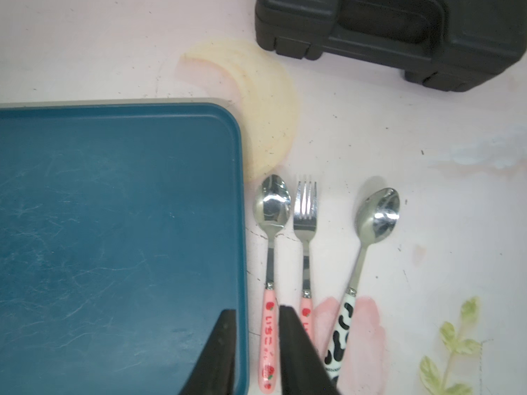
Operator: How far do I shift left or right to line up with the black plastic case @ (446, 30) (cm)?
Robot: 16.6 to the right
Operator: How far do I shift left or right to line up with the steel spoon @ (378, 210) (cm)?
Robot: 11.4 to the right
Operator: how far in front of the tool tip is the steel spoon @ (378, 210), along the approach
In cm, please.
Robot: 12.7
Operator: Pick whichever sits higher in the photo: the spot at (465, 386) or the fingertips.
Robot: the fingertips
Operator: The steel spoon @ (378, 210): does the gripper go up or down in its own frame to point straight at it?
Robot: down
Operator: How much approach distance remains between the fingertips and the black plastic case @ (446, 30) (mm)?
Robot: 180
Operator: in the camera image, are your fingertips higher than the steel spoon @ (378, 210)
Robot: no
